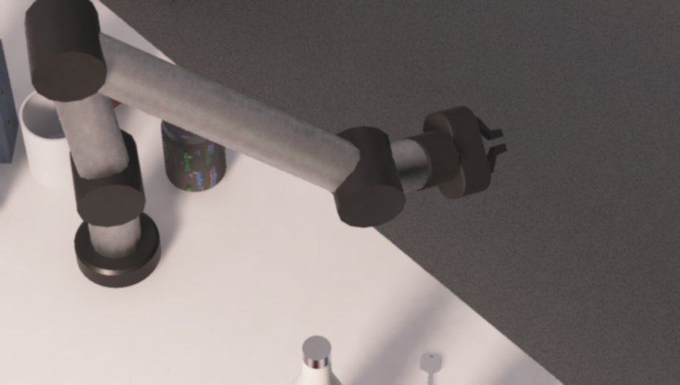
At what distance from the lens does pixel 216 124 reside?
197.3 cm

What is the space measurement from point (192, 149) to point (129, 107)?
19.0cm

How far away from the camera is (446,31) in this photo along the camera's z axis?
340.5 cm

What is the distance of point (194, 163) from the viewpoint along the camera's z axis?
2238 millimetres

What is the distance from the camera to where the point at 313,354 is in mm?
1877

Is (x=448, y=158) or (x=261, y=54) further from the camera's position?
(x=261, y=54)

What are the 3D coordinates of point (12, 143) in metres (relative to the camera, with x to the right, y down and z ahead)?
(-0.409, -0.061, 2.316)

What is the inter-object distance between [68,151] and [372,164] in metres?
0.414

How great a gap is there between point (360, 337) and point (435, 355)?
0.090m

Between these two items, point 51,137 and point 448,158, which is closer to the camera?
point 448,158

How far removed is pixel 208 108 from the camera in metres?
1.964

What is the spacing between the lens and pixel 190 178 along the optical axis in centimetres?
226.2

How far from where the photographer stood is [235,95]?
198.7cm

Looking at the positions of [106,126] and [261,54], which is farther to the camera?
[261,54]

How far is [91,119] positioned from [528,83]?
148.1 centimetres

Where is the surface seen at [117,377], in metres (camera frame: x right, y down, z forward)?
(-0.255, 0.212, 2.129)

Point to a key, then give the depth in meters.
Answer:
(431, 365), 2.138 meters

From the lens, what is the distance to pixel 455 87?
10.906 ft
